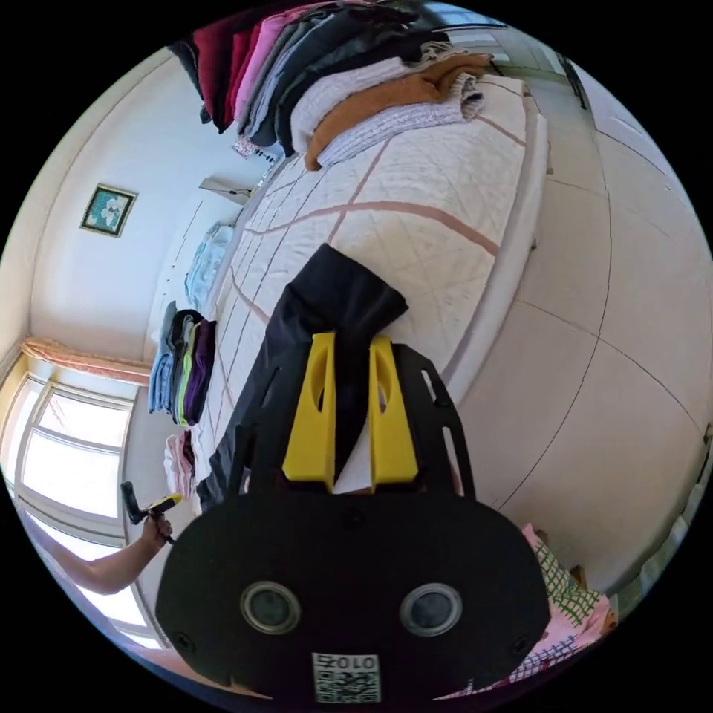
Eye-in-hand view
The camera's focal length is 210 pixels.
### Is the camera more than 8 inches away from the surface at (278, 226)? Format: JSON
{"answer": true}

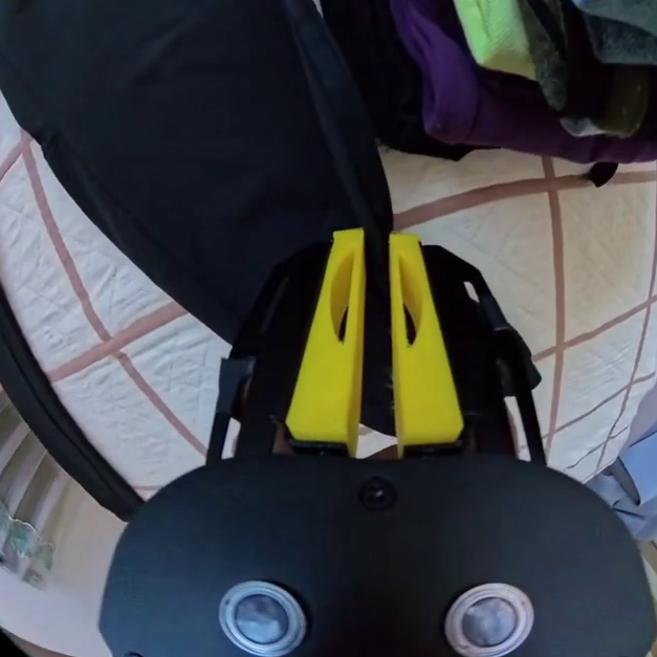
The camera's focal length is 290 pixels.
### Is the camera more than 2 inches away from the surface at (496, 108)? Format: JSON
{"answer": true}

